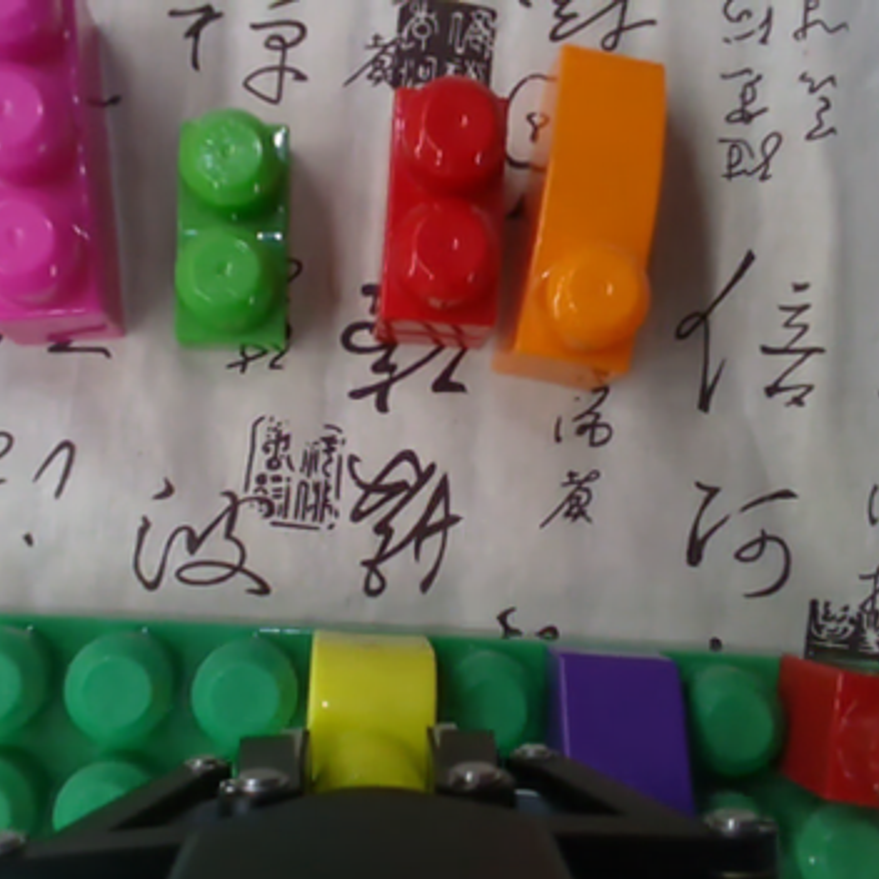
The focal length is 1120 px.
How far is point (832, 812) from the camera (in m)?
0.29
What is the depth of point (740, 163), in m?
0.35
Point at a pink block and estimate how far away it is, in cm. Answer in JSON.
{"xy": [26, 123], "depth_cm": 27.5}
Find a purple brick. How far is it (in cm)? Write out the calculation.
Location: (615, 690)
Edge pixels: (550, 731), (685, 731)
Size in the image = 685 - 550 = 135 px
True size: about 3.3 cm
Depth = focal length * true size / size in the image = 1120 * 3.3 / 135 = 27.4 cm
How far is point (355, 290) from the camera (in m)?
0.34
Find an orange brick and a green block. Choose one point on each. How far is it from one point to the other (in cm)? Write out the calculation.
Orange brick: at (588, 290), depth: about 28.1 cm
Green block: at (233, 258), depth: about 29.4 cm
Gap across the image: about 9.1 cm
Depth gap = 29.4 - 28.1 = 1.3 cm
Total distance = sqrt(gap across the image^2 + depth gap^2) = sqrt(9.1^2 + 1.3^2) = 9.2 cm
